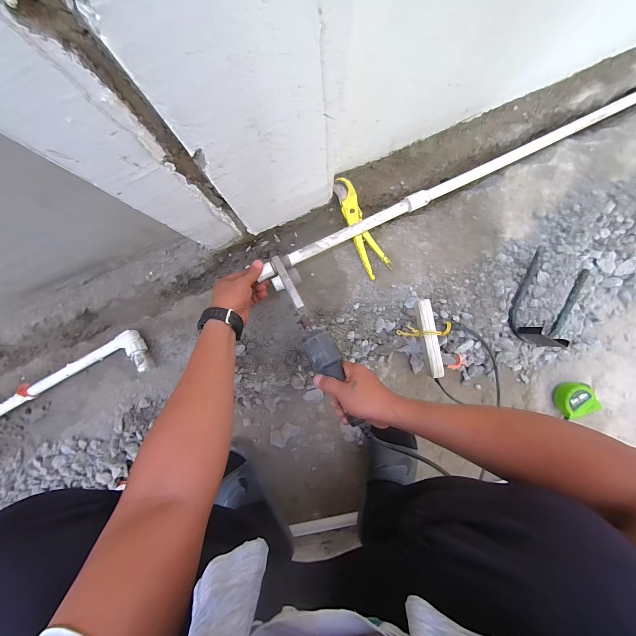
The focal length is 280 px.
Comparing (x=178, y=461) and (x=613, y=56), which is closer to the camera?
(x=178, y=461)

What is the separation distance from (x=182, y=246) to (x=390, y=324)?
441 millimetres

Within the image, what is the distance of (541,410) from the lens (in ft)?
1.885

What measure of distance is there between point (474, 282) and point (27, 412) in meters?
0.950

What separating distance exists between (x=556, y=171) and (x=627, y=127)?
17.5 cm

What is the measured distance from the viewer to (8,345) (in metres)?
0.599

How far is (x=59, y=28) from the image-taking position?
5.94 inches

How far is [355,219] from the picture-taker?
54.7 centimetres

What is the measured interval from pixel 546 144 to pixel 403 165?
0.949ft

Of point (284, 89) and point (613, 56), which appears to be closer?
point (284, 89)

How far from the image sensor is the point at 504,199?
57.5 cm

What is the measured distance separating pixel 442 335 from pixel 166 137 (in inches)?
19.40

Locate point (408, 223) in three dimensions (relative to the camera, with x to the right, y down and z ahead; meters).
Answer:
(0.184, -0.192, 0.573)

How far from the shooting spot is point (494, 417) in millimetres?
305

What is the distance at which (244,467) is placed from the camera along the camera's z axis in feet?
1.834

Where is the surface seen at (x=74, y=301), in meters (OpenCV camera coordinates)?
(-0.503, -0.035, 0.582)

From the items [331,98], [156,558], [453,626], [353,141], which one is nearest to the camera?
[453,626]

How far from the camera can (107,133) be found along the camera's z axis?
216 mm

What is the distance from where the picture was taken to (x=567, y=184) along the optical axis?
22.49 inches

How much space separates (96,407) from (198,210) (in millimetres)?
496

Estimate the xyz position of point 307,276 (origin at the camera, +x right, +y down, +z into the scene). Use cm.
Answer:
(-2.2, -8.5, 57.4)

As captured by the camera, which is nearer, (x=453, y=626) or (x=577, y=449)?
(x=453, y=626)

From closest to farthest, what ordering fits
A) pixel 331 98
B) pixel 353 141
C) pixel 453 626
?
pixel 453 626 → pixel 331 98 → pixel 353 141
